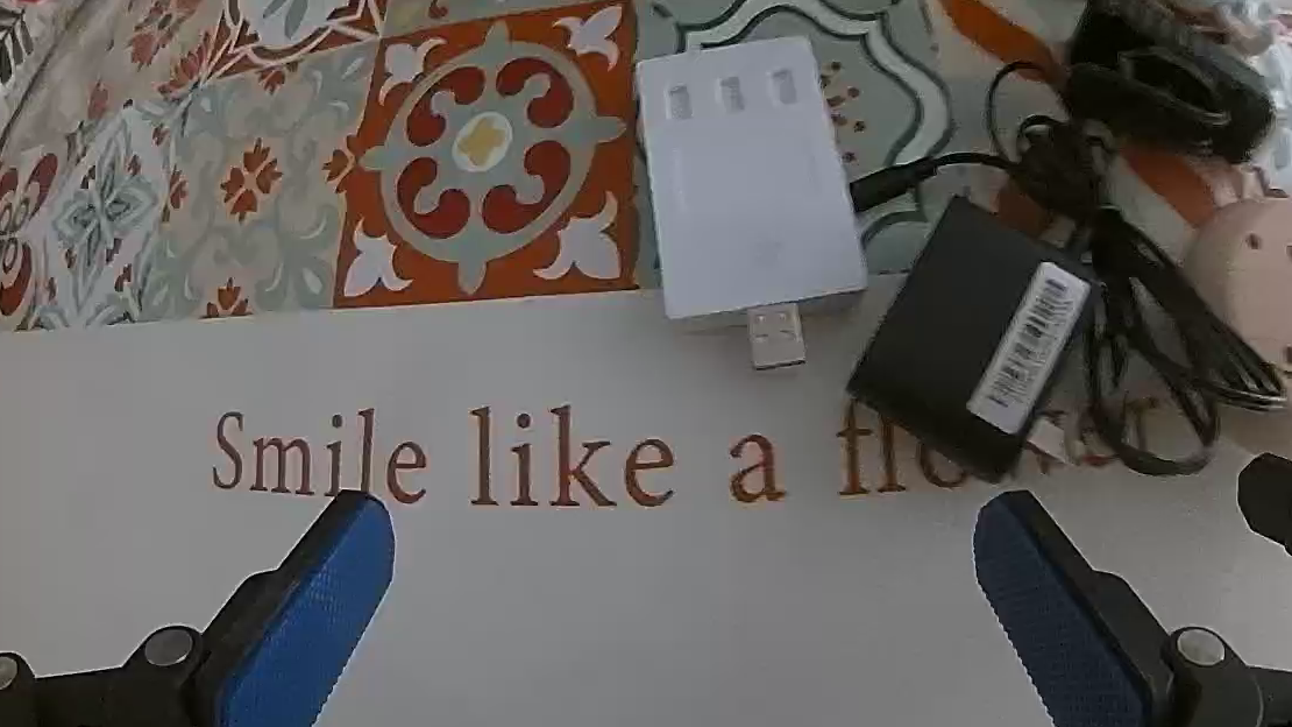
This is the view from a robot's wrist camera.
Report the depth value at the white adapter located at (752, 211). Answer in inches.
~6.8 inches
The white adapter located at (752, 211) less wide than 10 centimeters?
Yes
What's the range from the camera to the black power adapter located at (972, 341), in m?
~0.144 meters
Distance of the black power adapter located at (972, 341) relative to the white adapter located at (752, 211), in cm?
~6.2 centimeters
